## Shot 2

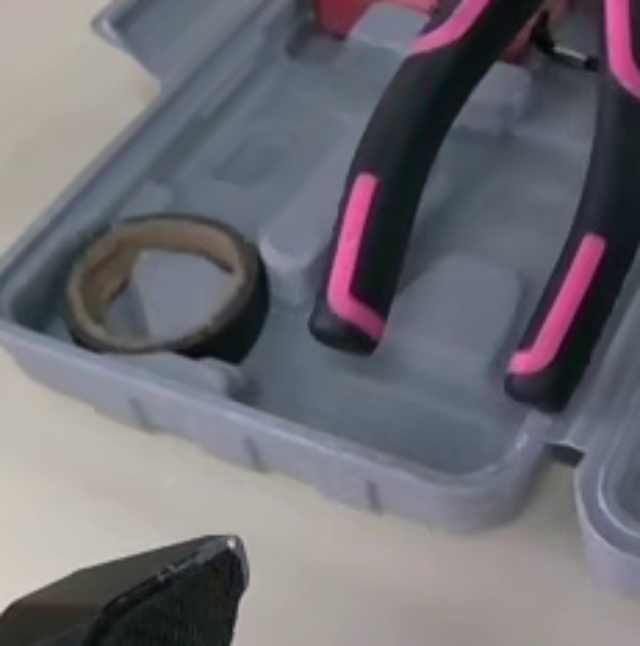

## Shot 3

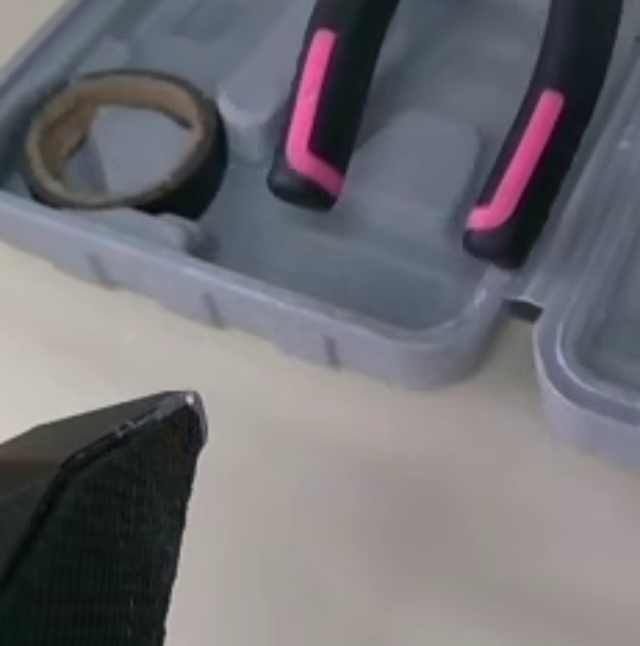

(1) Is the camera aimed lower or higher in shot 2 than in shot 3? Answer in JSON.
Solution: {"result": "higher"}
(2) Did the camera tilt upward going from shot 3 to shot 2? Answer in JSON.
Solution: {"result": "yes"}
